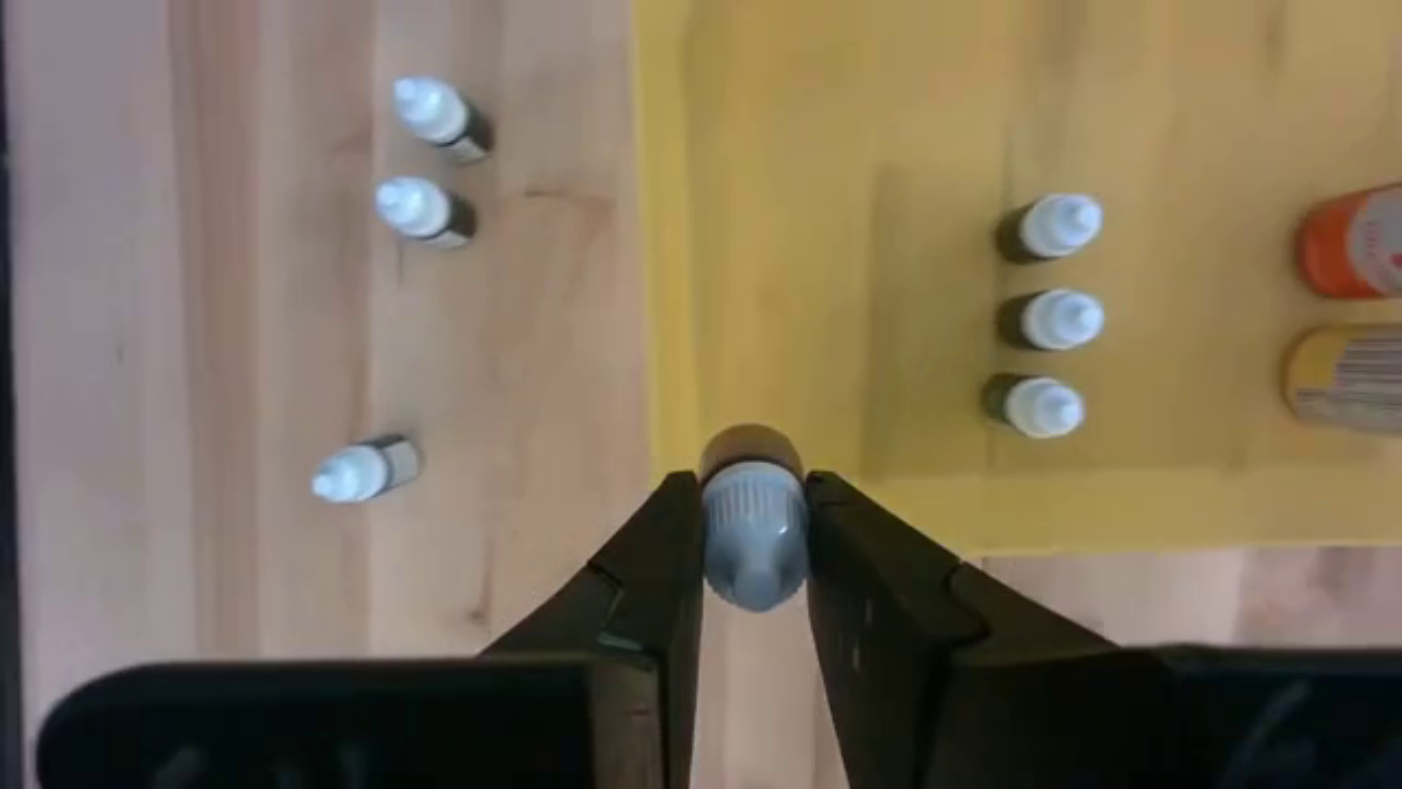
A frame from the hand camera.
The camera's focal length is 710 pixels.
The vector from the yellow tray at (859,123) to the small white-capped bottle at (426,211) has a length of 146 mm.
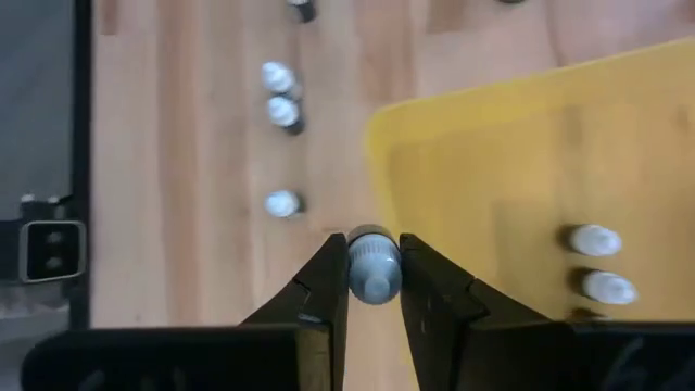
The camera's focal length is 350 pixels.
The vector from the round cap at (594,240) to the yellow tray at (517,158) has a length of 75 mm.
